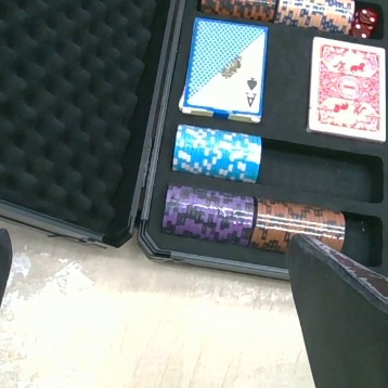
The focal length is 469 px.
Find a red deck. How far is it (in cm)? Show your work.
Location: (347, 89)
Edges: (310, 87), (385, 91)
Apparent size = √((385 - 310)² + (91 - 87)²) = 75 px
Actual size ≈ 6.6 cm
Distance = focal length × actual size / apparent size = 469 × 6.6 / 75 = 41.3 cm
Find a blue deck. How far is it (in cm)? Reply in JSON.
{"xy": [225, 66], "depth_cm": 40.1}
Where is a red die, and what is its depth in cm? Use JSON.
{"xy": [369, 22], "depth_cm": 44.1}
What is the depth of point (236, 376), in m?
0.378
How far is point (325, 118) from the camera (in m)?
0.391
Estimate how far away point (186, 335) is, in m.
0.387
